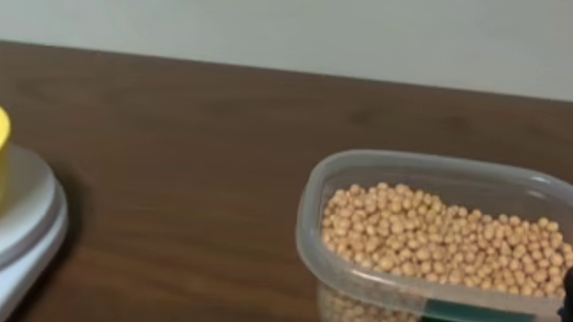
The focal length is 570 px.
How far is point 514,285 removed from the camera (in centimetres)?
29.3

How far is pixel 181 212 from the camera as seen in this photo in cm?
40.3

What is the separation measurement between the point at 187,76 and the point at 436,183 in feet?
1.097

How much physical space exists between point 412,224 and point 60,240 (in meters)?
0.211

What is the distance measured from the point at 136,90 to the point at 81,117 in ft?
0.225

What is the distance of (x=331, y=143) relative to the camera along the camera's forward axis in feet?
1.613

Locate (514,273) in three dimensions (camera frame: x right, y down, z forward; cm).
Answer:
(11.7, 5.8, 30.2)

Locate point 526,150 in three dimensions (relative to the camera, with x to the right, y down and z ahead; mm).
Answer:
(207, -10, 501)

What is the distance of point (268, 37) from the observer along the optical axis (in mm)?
596

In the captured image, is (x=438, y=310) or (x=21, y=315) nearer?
(x=438, y=310)

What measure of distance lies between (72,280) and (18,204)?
0.184ft

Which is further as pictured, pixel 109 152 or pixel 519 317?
pixel 109 152

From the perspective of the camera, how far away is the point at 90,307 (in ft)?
1.066

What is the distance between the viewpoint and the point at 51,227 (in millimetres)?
344

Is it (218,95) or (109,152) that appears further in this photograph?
(218,95)

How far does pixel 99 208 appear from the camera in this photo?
40.0 centimetres

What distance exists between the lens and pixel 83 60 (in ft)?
2.014

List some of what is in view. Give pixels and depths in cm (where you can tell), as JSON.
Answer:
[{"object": "tan beans", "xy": [454, 234], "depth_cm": 31.4}, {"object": "scale", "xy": [21, 234], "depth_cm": 31.8}, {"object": "clear plastic container", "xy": [319, 199]}]
